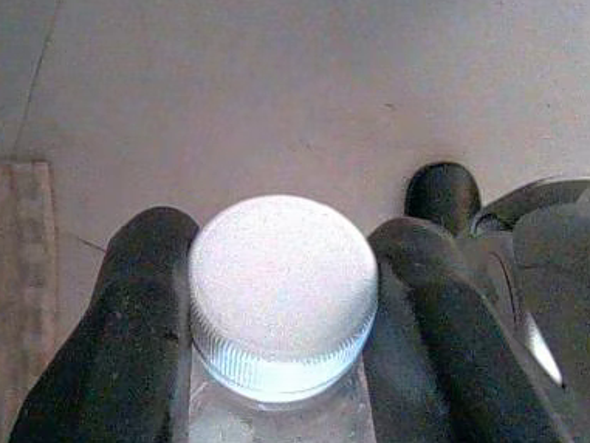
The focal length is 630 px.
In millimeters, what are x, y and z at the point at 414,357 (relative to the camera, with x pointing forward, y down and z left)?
(73, 16, -14)

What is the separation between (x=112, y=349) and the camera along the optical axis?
64 millimetres

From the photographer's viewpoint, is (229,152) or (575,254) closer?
(575,254)

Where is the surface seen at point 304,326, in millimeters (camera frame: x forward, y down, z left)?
(82, 14, -1)

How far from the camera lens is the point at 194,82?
0.632 metres

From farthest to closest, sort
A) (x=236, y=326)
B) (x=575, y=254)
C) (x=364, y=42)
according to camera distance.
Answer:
(x=364, y=42)
(x=575, y=254)
(x=236, y=326)

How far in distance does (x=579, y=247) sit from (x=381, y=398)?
6.76 inches

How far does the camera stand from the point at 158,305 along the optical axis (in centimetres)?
7.3

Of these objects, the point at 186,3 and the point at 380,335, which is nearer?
the point at 380,335

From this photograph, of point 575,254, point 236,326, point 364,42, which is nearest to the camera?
point 236,326

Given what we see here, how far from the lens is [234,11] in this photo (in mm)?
613

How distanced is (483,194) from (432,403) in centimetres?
58.6

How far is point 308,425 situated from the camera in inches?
3.92

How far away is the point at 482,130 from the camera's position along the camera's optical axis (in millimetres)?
614

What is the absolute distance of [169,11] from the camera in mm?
620

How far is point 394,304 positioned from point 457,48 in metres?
0.566

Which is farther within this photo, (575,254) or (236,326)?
(575,254)

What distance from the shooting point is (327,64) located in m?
0.615

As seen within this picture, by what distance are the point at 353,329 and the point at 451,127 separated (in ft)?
1.842

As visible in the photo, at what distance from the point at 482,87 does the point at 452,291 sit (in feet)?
1.867

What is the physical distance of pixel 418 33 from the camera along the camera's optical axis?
60.1 cm

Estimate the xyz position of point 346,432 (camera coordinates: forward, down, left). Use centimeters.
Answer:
(10.2, 3.4, -0.8)

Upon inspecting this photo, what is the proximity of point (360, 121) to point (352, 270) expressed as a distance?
54.7 centimetres
